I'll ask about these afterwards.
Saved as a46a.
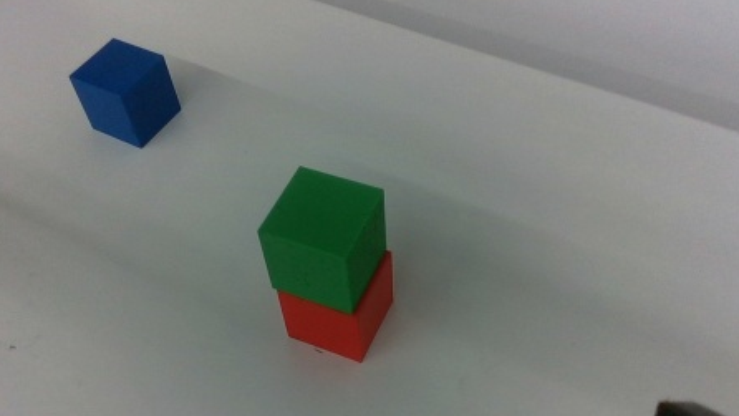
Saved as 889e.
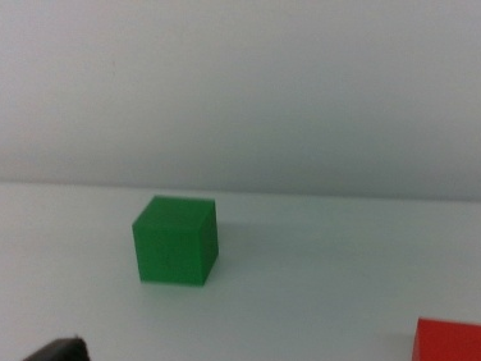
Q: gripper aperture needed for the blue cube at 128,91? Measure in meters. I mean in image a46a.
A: approximately 0.075 meters
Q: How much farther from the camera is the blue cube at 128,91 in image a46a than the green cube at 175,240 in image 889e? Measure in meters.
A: 0.107 meters
